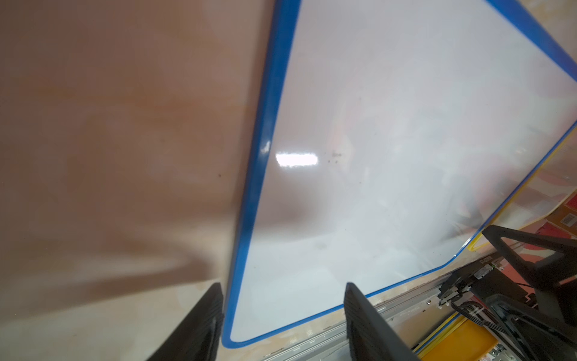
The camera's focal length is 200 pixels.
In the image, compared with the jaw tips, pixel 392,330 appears lower.
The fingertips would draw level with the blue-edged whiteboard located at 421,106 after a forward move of 3.2 cm.
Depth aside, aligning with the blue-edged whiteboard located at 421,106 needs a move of 6.1 cm right and 7.4 cm up.
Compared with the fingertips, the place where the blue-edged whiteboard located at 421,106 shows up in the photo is higher.
